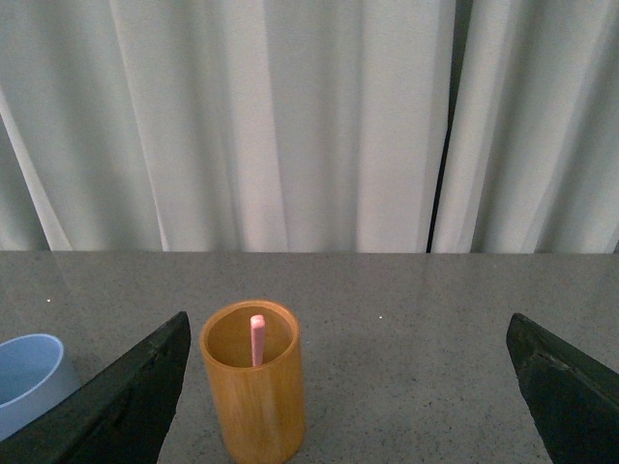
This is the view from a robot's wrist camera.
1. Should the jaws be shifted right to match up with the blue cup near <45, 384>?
No.
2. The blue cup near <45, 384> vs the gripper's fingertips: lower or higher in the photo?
Lower.
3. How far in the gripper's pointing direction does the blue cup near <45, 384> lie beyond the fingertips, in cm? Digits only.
12.6
